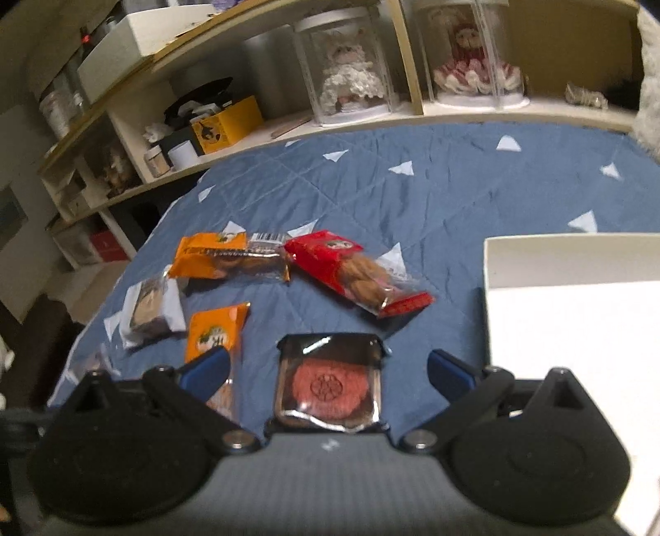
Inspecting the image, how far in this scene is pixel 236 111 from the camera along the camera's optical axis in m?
0.651

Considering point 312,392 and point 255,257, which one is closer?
point 312,392

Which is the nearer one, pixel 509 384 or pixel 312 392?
pixel 509 384

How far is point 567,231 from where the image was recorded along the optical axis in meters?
0.230

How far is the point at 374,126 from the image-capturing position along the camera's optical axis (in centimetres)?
48.0

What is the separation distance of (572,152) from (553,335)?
0.294 metres

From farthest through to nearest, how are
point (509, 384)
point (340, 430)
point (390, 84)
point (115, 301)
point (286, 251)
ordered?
point (390, 84) → point (115, 301) → point (286, 251) → point (340, 430) → point (509, 384)

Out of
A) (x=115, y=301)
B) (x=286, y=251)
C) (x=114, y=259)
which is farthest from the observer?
(x=114, y=259)

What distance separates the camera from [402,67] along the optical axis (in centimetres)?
47.0

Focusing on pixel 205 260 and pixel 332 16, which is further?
pixel 332 16

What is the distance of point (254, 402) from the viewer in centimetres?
21.3

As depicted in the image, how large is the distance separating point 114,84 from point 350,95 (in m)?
0.550

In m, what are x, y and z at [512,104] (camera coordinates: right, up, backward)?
(0.320, 0.307, -0.406)

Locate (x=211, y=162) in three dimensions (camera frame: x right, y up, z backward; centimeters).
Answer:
(-26.8, 26.4, -61.9)

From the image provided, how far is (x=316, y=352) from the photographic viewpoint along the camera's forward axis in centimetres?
20.0

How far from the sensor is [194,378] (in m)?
0.097

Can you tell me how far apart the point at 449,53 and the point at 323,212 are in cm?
43.0

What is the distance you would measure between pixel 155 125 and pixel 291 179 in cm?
55.2

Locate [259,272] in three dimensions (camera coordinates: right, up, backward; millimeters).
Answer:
(-69, 7, -293)

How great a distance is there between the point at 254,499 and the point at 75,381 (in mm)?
325

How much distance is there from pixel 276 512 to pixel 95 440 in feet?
0.135

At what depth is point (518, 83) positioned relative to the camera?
394 mm

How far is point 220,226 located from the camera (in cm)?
37.4
